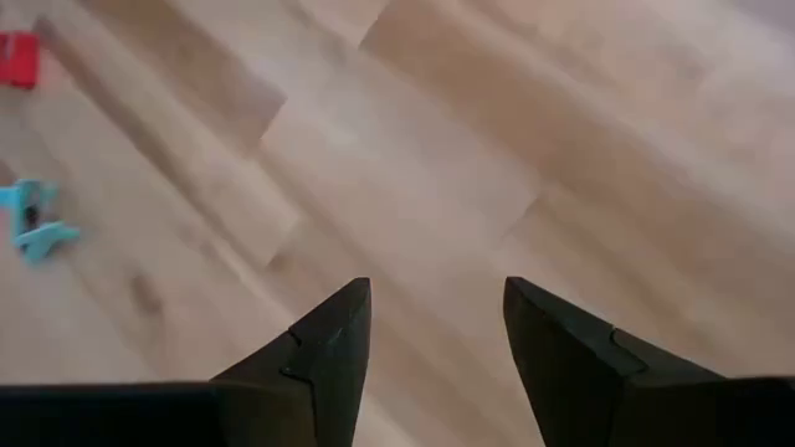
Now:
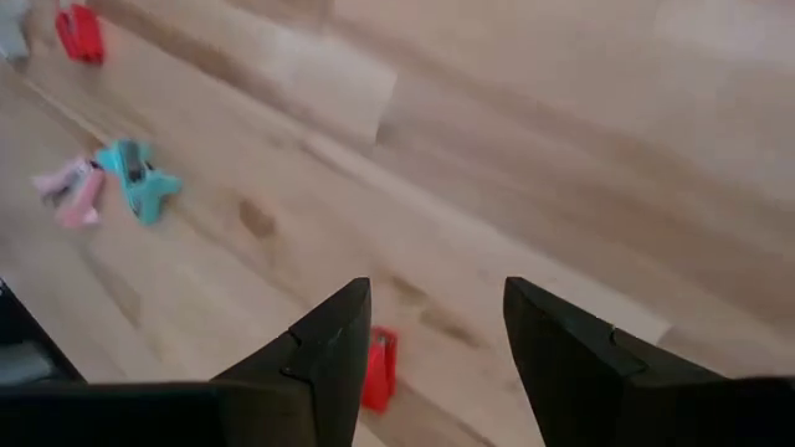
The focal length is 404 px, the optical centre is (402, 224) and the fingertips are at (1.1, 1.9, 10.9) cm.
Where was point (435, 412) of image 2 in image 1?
out of view
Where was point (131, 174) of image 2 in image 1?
[27, 211]
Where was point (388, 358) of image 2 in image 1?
out of view
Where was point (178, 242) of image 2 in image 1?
[59, 290]
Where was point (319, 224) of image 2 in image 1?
[204, 320]
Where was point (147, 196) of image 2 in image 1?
[38, 238]
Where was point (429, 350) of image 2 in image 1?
out of view
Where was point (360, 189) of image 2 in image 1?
[247, 302]
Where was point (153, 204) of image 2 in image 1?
[43, 246]
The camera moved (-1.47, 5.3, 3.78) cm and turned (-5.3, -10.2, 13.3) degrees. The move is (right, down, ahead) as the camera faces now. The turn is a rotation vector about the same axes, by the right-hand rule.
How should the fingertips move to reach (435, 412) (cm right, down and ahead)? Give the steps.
Match in image 1: out of view, so can't triangulate
Depth ≈ 19.1 cm
Right of the camera = (x − centre x) × depth ÷ focal length = (435 − 402) × 19.1 ÷ 404 = 1.6 cm
Down from the camera = (y − centre y) × depth ÷ focal length = (412 − 224) × 19.1 ÷ 404 = 8.9 cm
Offset = (right, down, depth) − fingertips = (1.6, 8.9, 19.1) − (1.1, 1.9, 10.9) = (0.5, 7.0, 8.2) cm
Would the fingertips close on that exact spot? no
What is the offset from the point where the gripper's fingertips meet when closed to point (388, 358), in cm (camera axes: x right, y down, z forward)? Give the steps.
Match in image 1: out of view, so can't triangulate
Depth ≈ 19.9 cm
Right of the camera = (x − centre x) × depth ÷ focal length = (388 − 402) × 19.9 ÷ 404 = -0.7 cm
Down from the camera = (y − centre y) × depth ÷ focal length = (358 − 224) × 19.9 ÷ 404 = 6.6 cm
Offset = (right, down, depth) − fingertips = (-0.7, 6.6, 19.9) − (1.1, 1.9, 10.9) = (-1.8, 4.7, 9.0) cm
Would the fingertips close on that exact spot? no
